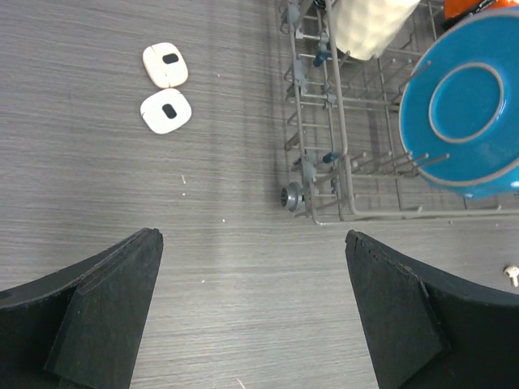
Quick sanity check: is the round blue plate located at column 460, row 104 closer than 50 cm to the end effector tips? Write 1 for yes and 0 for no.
1
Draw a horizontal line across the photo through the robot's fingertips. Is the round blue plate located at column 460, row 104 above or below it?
above
